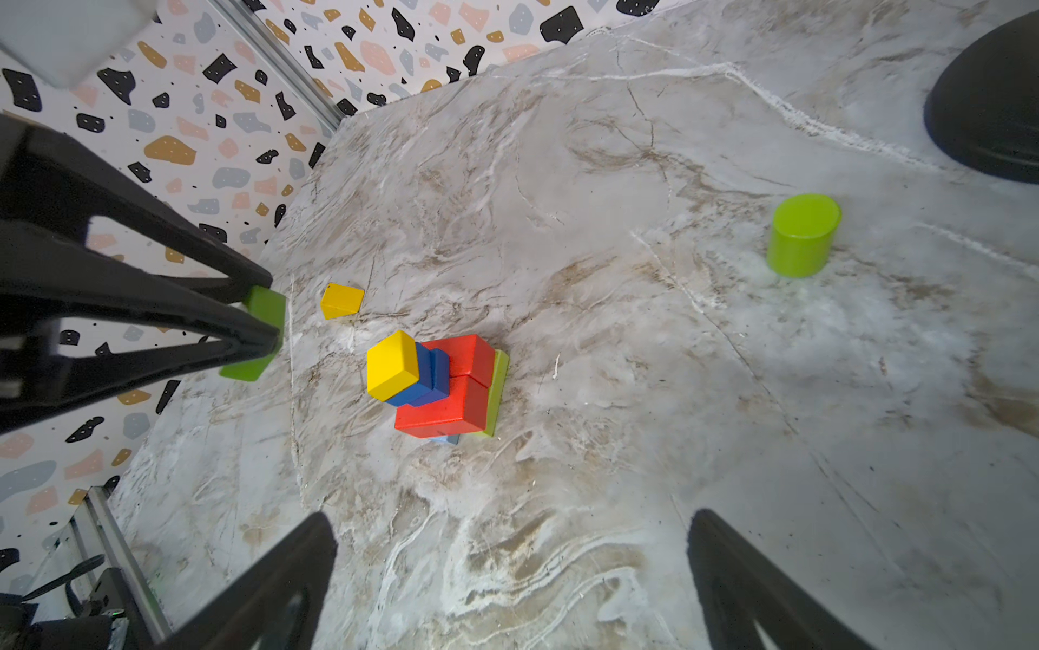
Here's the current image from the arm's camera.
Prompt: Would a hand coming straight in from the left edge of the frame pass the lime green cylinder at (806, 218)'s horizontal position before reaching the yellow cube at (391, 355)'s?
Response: No

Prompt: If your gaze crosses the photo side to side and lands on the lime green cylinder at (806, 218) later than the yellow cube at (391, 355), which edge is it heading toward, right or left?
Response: Right

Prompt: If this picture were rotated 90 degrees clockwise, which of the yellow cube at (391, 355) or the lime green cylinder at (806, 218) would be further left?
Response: The yellow cube

